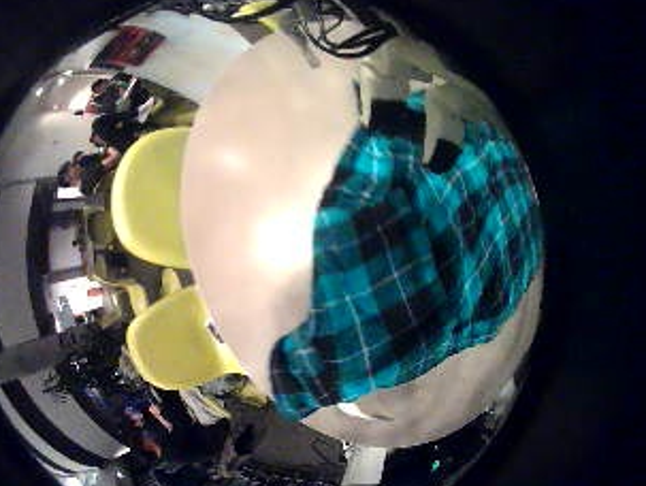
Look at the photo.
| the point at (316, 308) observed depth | 12 cm |
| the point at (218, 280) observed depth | 19 cm |
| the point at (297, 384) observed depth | 10 cm |
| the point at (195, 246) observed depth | 20 cm |
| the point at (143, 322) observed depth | 28 cm |
